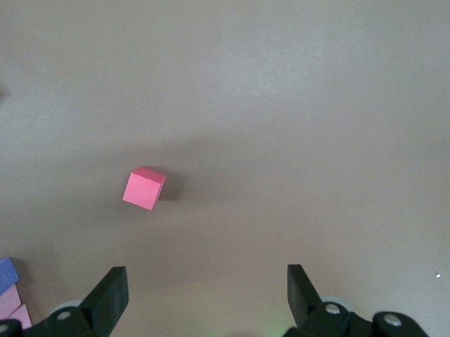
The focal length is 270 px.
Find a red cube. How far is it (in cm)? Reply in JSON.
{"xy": [144, 188], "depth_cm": 51.8}
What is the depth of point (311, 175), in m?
0.582
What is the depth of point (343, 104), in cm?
54.8
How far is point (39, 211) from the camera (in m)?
0.597
